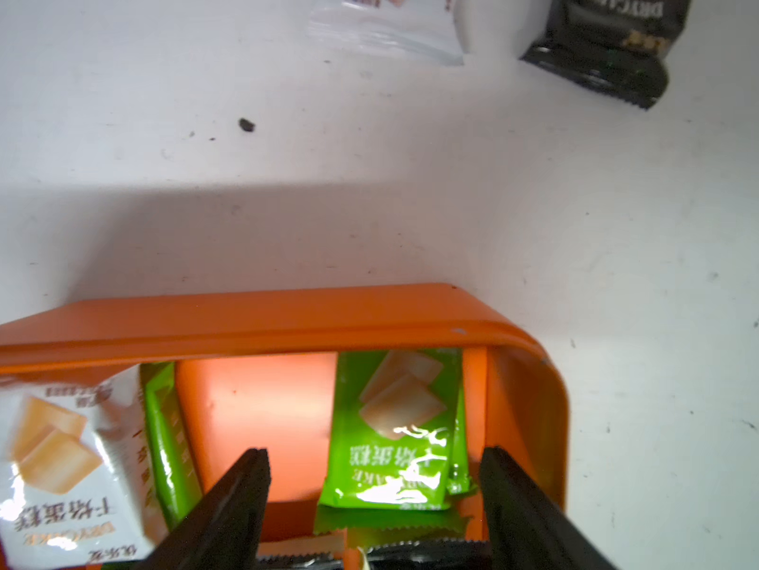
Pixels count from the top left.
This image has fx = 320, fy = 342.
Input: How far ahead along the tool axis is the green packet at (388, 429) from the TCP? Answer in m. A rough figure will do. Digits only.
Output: 0.02
